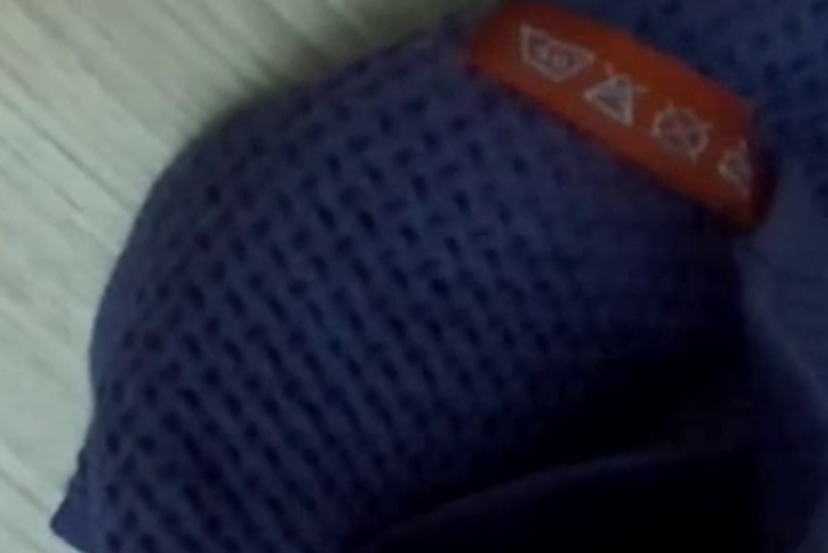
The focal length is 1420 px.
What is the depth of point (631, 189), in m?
0.17
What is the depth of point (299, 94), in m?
0.18
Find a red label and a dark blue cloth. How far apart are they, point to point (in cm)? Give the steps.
Red label: at (623, 109), depth ≈ 16.5 cm
Dark blue cloth: at (365, 381), depth ≈ 18.1 cm
Gap across the image ≈ 4.4 cm
Depth gap = 18.1 - 16.5 = 1.6 cm
Total distance = sqrt(gap across the image^2 + depth gap^2) = sqrt(4.4^2 + 1.6^2) = 4.7 cm
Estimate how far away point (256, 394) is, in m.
0.18
